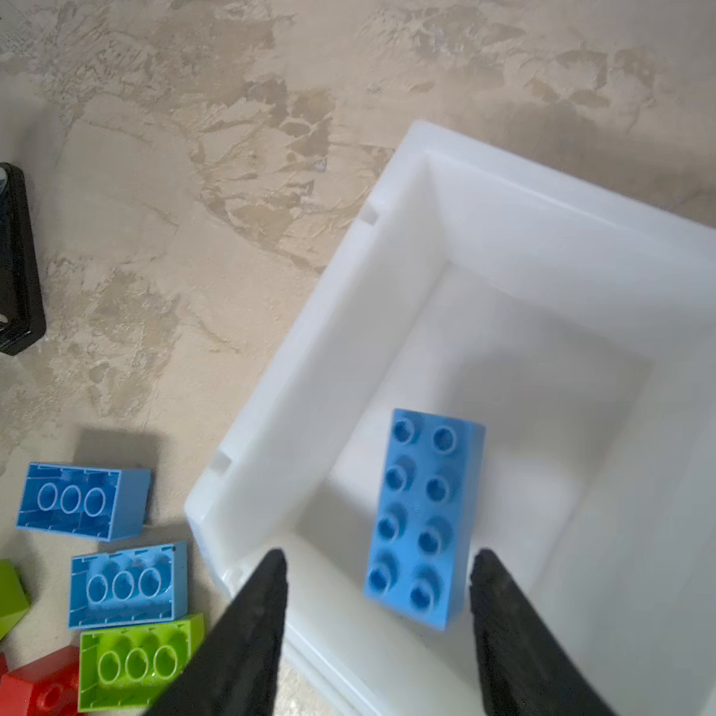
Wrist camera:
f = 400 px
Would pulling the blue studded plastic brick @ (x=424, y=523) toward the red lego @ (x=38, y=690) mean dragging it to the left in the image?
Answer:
Yes.
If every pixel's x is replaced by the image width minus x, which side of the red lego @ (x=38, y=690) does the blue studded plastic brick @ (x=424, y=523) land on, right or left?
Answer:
Left.
